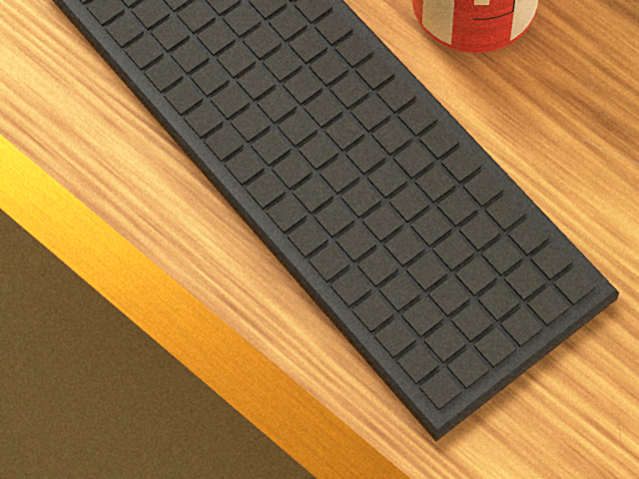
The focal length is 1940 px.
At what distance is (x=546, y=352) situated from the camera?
1051 millimetres

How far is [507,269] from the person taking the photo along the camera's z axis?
1061 mm

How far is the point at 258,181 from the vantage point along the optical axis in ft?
3.559

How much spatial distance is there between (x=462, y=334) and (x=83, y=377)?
0.302 m

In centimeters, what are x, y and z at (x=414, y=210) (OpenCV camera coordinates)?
(5.3, -1.6, 107.5)

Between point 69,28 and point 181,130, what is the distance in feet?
0.341

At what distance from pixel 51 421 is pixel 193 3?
0.957ft

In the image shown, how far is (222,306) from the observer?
107.3 cm

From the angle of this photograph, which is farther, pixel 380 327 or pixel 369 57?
pixel 369 57

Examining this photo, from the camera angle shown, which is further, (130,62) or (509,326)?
(130,62)

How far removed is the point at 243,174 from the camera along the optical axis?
1.087 m

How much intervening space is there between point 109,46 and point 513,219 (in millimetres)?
256

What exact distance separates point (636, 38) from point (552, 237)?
0.145 metres

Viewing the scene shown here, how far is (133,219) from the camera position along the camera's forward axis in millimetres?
1096

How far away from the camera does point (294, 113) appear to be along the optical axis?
3.626ft

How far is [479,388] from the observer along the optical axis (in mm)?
1035

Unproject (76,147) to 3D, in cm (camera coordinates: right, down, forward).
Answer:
(-14.0, -5.3, 111.5)

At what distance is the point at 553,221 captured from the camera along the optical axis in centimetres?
108.9

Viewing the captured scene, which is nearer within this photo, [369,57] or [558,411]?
[558,411]

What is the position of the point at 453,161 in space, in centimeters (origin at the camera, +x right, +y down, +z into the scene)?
(7.5, -4.4, 108.7)

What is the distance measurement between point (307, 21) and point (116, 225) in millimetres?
164
